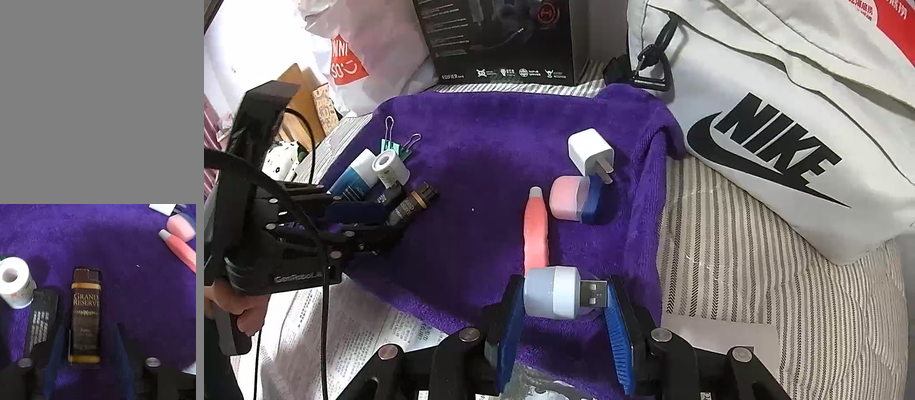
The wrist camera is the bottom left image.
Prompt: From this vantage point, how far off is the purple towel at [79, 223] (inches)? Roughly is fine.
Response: Approximately 7 inches

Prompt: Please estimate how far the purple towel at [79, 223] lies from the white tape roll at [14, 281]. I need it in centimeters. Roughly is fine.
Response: Approximately 10 centimeters

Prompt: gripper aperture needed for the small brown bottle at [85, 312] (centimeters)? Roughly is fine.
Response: Approximately 2 centimeters

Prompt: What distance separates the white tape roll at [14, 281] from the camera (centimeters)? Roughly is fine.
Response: Approximately 12 centimeters

